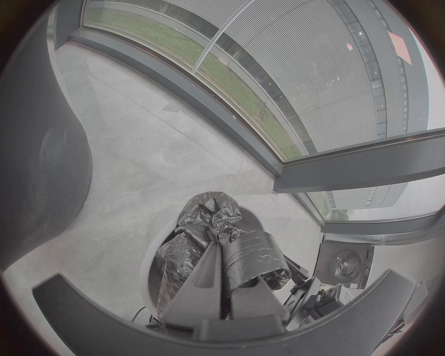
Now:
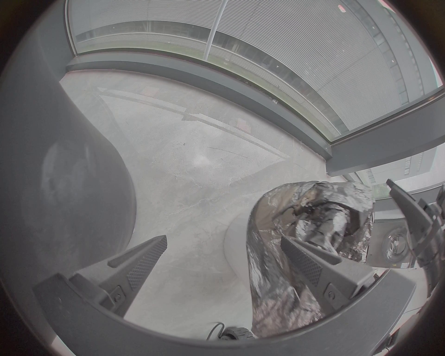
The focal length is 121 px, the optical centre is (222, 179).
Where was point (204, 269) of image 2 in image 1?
[136, 249]
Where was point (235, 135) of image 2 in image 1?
[187, 139]
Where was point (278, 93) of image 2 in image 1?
[239, 110]
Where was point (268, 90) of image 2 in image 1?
[231, 105]
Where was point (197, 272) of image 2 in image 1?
[130, 250]
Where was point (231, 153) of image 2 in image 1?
[179, 154]
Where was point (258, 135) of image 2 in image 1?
[209, 144]
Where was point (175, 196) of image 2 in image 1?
[122, 180]
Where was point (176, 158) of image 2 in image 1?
[131, 149]
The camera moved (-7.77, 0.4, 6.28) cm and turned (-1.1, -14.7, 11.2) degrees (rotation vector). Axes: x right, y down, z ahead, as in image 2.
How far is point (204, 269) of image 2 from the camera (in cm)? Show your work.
Same point in image 1: (136, 249)
Lens distortion: too large to triangulate
Estimated depth ≈ 25.0 cm
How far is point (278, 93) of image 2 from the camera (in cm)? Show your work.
Same point in image 1: (239, 110)
Lens distortion: too large to triangulate
Estimated depth ≈ 36.5 cm
